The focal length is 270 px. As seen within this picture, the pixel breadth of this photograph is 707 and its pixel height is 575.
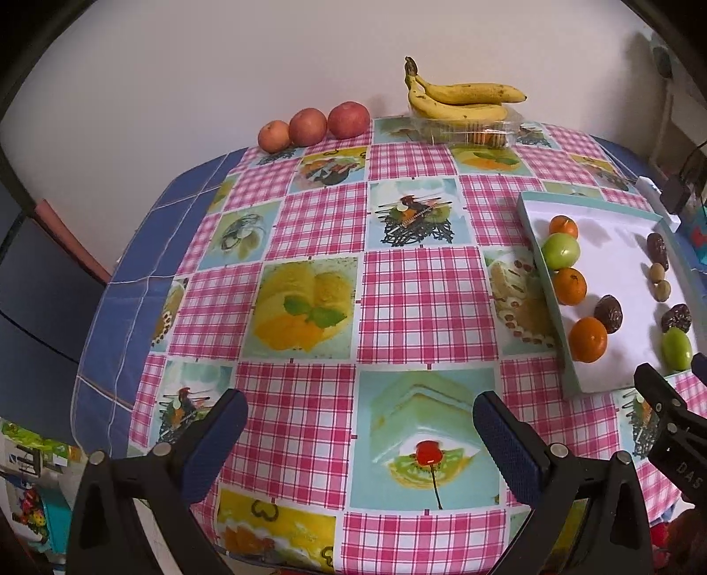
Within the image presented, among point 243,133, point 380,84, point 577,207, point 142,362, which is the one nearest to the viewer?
point 577,207

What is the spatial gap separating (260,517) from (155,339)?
27.3 centimetres

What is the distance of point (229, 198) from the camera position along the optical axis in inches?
16.33

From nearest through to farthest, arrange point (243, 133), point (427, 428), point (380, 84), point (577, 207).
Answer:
point (427, 428), point (577, 207), point (380, 84), point (243, 133)

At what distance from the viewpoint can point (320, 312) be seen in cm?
26.6

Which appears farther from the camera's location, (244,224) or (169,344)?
(244,224)

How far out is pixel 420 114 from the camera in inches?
13.11

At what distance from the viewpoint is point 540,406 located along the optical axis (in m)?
0.180

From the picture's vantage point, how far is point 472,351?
218 millimetres

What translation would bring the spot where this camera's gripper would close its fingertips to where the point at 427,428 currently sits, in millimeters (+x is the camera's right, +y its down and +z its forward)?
(55, 57, 63)

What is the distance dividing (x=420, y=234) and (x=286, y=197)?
21.2 centimetres

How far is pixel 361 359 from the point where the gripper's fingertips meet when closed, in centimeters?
10.4

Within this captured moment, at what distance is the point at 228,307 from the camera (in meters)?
0.296

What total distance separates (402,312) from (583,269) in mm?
217

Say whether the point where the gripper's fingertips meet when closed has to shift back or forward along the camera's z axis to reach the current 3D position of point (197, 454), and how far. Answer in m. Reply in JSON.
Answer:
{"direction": "back", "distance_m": 0.068}

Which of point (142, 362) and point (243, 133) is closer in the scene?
point (142, 362)

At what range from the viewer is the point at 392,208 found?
0.318 m

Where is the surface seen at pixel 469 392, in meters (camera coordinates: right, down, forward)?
(0.091, 0.066, 0.202)

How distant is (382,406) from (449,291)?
0.408 feet

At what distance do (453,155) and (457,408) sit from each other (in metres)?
0.353

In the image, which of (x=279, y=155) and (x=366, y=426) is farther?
(x=279, y=155)

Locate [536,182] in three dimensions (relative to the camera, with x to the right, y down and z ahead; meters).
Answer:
(0.251, -0.180, 0.289)

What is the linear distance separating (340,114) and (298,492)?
54.9 cm

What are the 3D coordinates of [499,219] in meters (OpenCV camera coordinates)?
(0.170, -0.110, 0.281)

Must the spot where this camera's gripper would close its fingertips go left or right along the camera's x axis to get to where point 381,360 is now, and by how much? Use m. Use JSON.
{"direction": "right", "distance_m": 0.021}

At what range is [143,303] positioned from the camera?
34.6cm

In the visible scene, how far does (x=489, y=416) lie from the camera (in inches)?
3.41
